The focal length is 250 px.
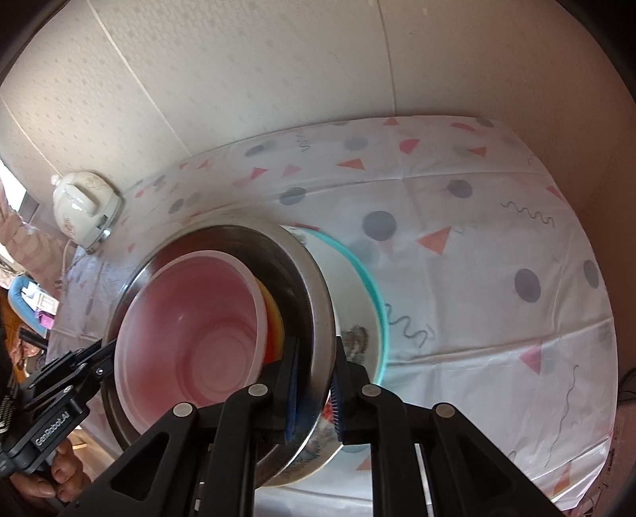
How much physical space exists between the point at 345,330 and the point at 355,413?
3.01 inches

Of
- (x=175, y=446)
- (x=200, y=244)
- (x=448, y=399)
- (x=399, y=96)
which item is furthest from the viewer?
(x=399, y=96)

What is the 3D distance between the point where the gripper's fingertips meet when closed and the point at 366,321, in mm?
34

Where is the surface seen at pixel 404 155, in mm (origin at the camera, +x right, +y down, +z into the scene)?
(106, -142, 246)

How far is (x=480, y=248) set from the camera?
17.4 cm

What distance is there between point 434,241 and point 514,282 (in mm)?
82

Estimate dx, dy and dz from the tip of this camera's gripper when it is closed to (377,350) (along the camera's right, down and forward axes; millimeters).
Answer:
(35, 5, 1)

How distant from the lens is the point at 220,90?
0.937ft

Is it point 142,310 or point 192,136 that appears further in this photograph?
point 192,136

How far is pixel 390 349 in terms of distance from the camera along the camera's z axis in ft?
0.531

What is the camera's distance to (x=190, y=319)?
0.538 feet

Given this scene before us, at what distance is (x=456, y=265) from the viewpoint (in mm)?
175

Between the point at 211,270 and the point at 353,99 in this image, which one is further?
the point at 353,99

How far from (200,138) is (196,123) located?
0.036 m

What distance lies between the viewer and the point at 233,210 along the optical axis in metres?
0.271

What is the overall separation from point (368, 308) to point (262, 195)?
195 mm

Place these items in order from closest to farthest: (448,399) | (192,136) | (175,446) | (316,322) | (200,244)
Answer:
1. (175,446)
2. (316,322)
3. (448,399)
4. (200,244)
5. (192,136)

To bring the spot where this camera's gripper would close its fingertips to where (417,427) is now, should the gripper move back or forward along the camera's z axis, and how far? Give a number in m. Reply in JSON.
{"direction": "back", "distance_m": 0.067}

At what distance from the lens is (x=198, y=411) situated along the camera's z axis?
0.067 meters

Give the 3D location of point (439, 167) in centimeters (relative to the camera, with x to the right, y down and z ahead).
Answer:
(14.0, -12.2, 22.5)

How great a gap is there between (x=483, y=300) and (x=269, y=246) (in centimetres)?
16.3

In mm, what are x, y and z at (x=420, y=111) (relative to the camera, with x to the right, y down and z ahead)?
(184, -285, 317)

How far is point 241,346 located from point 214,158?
0.343 metres

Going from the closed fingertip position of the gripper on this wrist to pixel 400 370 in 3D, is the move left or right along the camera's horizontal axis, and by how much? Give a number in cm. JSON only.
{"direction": "right", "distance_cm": 5.9}

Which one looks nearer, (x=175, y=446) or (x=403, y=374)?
(x=175, y=446)

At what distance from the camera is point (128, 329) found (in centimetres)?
13.8

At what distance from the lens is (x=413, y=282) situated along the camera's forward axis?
0.179 metres
